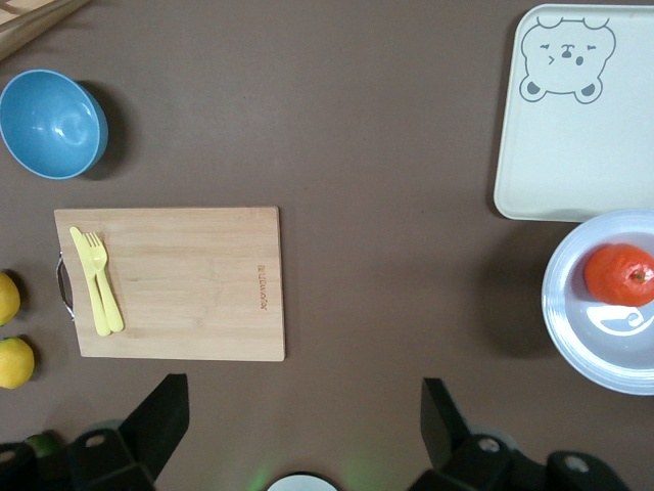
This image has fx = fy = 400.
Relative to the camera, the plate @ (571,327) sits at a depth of 567 mm.
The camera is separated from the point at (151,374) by 641 mm.
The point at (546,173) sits 533 mm from the camera.
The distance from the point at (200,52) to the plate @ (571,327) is 643 mm.
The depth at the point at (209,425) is 658 mm.
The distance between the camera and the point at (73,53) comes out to 532 mm.
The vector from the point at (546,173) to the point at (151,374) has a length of 668 mm.
